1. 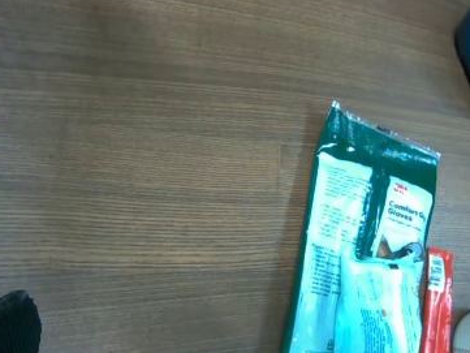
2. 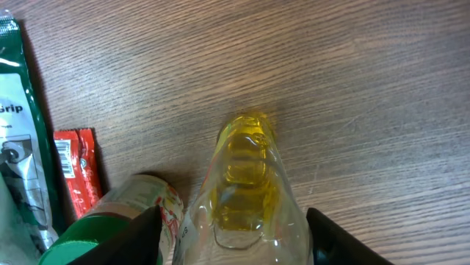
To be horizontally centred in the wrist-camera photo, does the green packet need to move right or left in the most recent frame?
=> Right.
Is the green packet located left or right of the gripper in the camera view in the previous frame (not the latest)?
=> Right.
